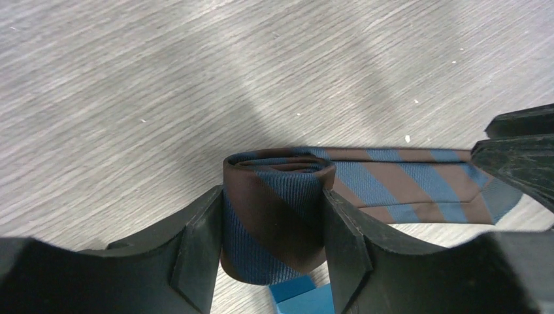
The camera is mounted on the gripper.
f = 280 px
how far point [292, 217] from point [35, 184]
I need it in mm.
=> 145 mm
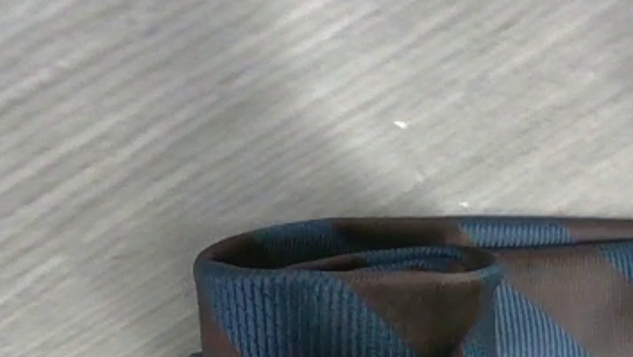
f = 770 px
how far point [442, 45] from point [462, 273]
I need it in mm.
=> 78 mm
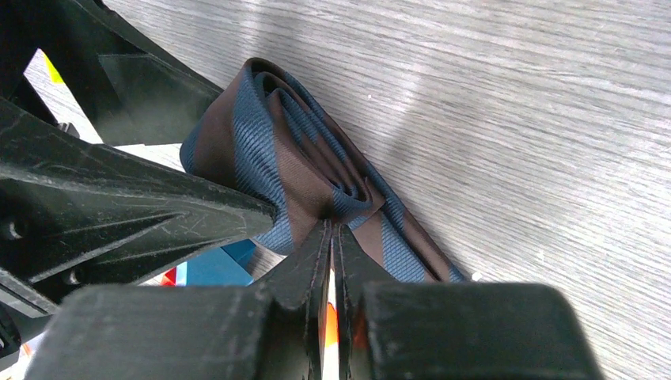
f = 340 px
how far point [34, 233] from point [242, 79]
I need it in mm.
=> 86 mm
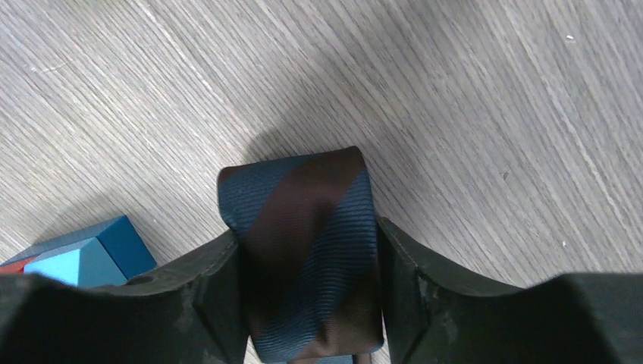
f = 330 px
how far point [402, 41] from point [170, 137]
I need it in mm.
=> 104 mm
